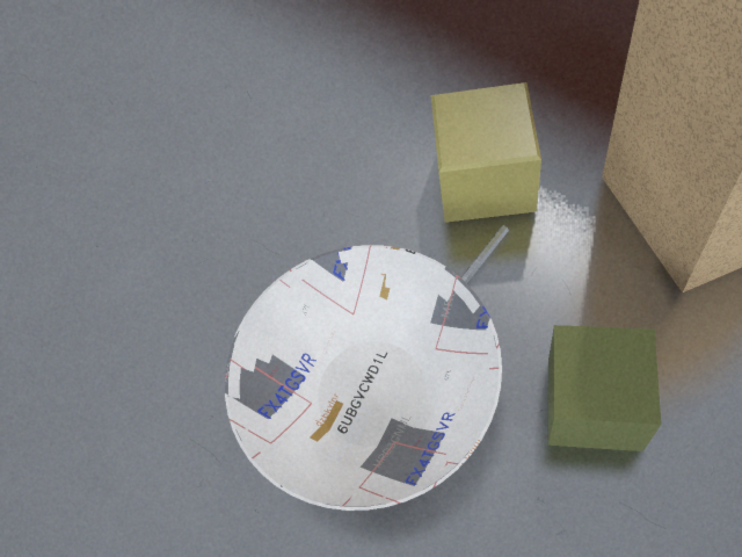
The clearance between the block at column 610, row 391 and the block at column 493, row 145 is 7.0 cm.
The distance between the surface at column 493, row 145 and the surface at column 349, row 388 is 11.5 cm.
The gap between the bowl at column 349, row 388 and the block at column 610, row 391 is 1.8 cm.
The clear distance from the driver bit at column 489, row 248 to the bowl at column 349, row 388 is 2.4 cm.
